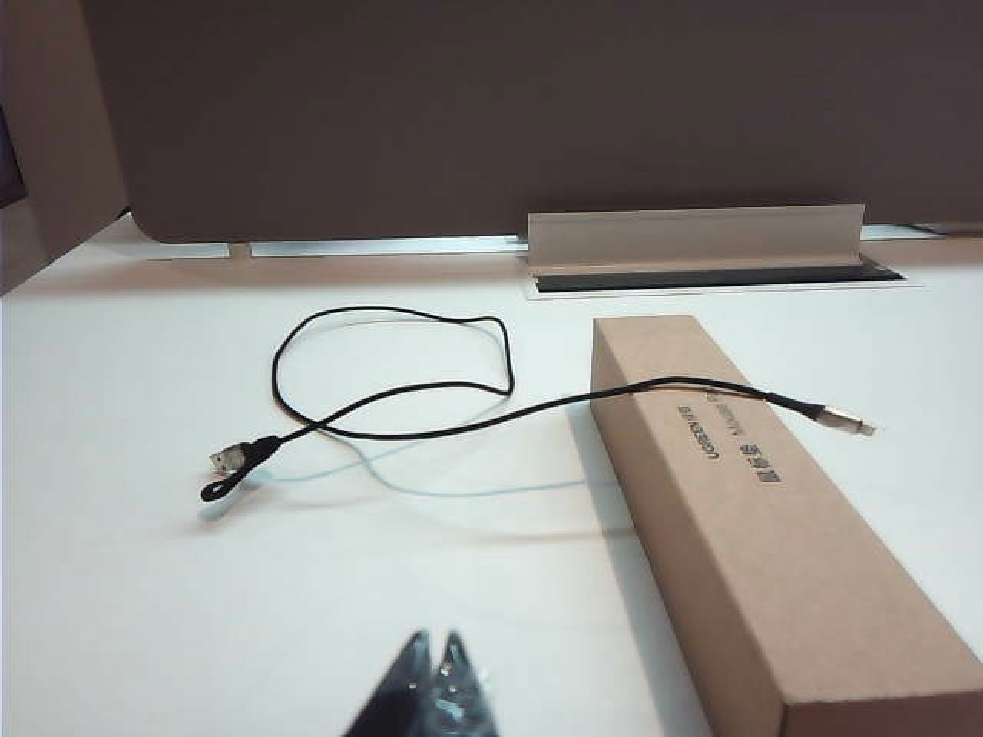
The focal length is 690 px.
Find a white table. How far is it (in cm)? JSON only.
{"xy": [154, 582], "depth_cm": 33.5}
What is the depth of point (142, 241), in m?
0.834
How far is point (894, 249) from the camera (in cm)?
79.5
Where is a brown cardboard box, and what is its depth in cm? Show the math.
Location: (754, 524)
Opposite edges: (669, 613), (875, 535)
Span in pixels = √((875 − 669)² + (613 − 535)²) = 220 px
Physical span ≈ 9.0 cm
Depth = focal length × physical span / span in pixels = 690 × 9.0 / 220 = 28.2 cm
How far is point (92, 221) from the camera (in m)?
2.280
